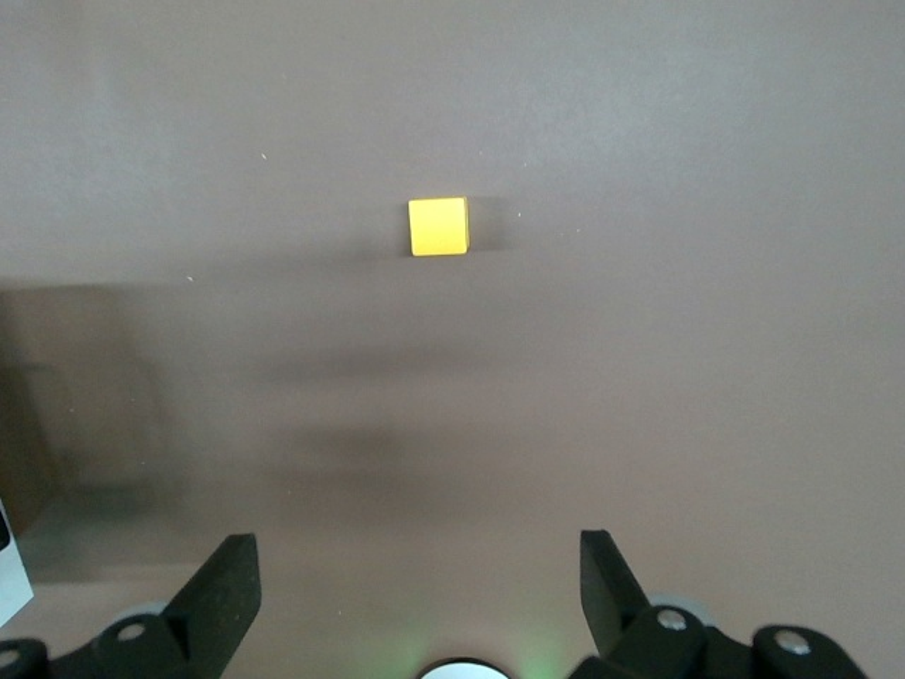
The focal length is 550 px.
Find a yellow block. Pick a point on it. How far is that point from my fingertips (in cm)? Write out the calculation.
Where the fingertips would meet: pixel (420, 541), depth ≈ 16.4 cm
Yellow block: pixel (439, 219), depth ≈ 50.8 cm
Forward = object depth - fingertip depth = 50.8 - 16.4 = 34.4 cm
Right of the fingertips ≈ -0.5 cm
Down from the fingertips ≈ -17.3 cm
Straight-line distance = √(forward² + right² + down²) = √(34.4² + (-0.5)² + (-17.3)²) = 38.5 cm
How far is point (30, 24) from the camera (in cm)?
51.9
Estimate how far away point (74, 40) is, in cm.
51.9
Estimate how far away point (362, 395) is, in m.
0.602
